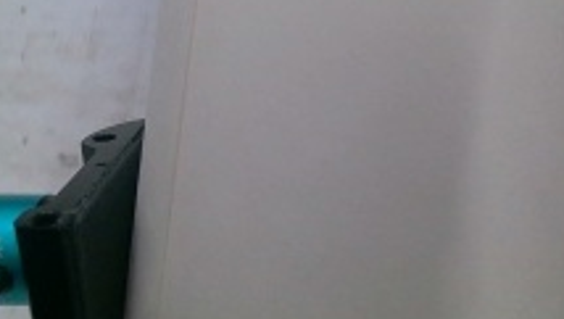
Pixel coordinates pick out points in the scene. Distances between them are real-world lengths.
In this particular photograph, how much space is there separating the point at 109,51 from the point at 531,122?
0.712 ft

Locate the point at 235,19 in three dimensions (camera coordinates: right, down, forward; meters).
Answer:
(-0.006, -0.018, 0.073)

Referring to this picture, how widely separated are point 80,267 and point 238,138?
2.8cm

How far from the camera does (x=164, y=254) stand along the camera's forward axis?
0.250ft

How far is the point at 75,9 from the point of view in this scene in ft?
0.866

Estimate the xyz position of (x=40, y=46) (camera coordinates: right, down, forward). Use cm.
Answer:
(-10.7, -5.0, 25.4)

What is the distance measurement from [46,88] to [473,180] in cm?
21.7

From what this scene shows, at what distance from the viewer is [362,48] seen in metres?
0.068

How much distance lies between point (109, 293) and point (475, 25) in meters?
0.062

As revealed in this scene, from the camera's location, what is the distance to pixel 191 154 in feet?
0.245

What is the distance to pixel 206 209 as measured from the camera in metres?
0.073

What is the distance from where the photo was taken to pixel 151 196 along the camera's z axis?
8.0 cm

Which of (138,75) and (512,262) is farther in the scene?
(138,75)

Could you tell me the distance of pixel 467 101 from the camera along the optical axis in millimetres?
68

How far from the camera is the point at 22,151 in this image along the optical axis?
0.230 m

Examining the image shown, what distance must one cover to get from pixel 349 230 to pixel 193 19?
0.034m

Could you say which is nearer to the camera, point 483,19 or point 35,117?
point 483,19

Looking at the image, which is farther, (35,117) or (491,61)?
(35,117)

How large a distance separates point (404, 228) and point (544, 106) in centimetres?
2.3

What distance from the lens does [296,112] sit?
70 mm

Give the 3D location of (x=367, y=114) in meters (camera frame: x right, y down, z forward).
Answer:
(0.010, -0.005, 0.068)
